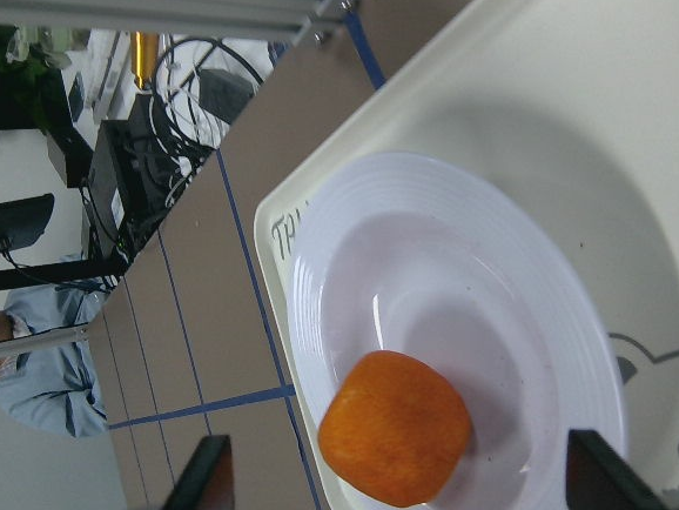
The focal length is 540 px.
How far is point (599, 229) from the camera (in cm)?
22.3
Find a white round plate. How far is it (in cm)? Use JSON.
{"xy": [418, 261], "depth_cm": 31.2}
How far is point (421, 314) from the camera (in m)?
0.318
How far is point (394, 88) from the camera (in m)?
0.295
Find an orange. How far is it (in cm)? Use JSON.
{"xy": [395, 429], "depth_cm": 26.6}
